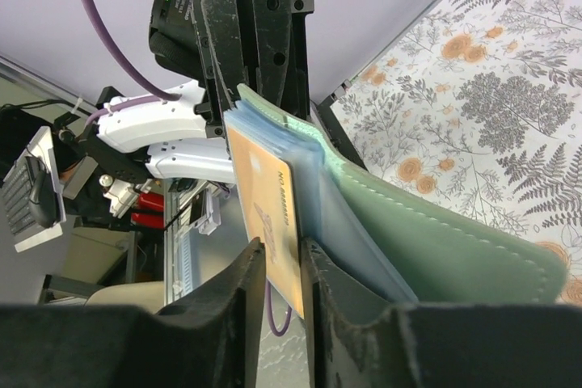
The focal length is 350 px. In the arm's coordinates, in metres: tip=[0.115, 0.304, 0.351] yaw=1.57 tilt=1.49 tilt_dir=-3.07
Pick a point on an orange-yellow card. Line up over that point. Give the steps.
Orange-yellow card: at (260, 170)
Spot straight below the gripper: (282, 241)
Error right in the picture ≈ 0.007 m (as if seen from straight overhead; perspective puts the point's pixel left of the landing spot)
Error up in the picture ≈ 0.022 m
Picture right, in the arm's axes = (cos(yaw), sin(yaw)) = (cos(1.57), sin(1.57)) = (0.001, 1.000)
Picture up, in the arm's axes = (-sin(yaw), cos(yaw)) = (-1.000, 0.001)
Move = error right × picture right + error up × picture up = 0.007 × (0.001, 1.000) + 0.022 × (-1.000, 0.001) = (-0.022, 0.007) m
Goal = tip + move = (0.115, 0.304) + (-0.022, 0.007) = (0.093, 0.311) m
Length of the move = √((-0.022)² + 0.007²) = 0.023 m
Lined up before moving (within 0.02 m)? 0.023 ≥ 0.02, so no
